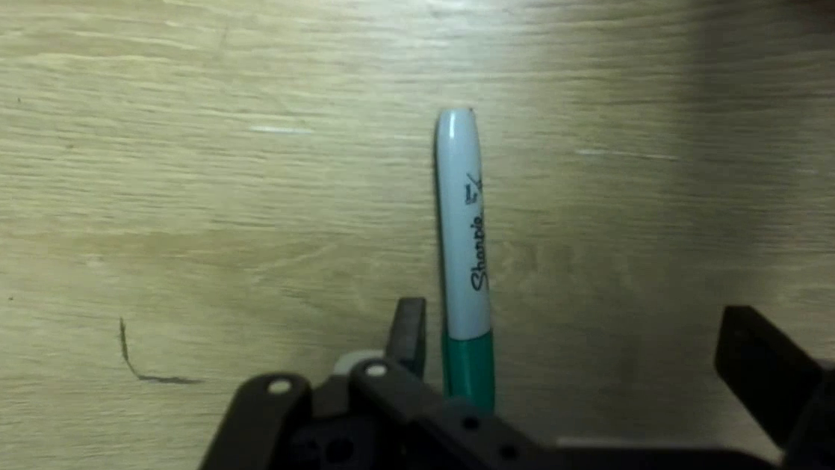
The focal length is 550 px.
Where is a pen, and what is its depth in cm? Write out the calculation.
Position in the image: (469, 341)
Opposite edges: (443, 260), (485, 258)
Size in the image = sqrt((485 - 443)^2 + (260 - 258)^2) = 42 px
Actual size ≈ 1.6 cm
Distance from the camera = focal length * actual size / size in the image = 550 * 1.6 / 42 = 21.0 cm
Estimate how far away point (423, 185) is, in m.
0.21
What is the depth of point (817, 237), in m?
0.23
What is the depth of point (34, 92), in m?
0.19
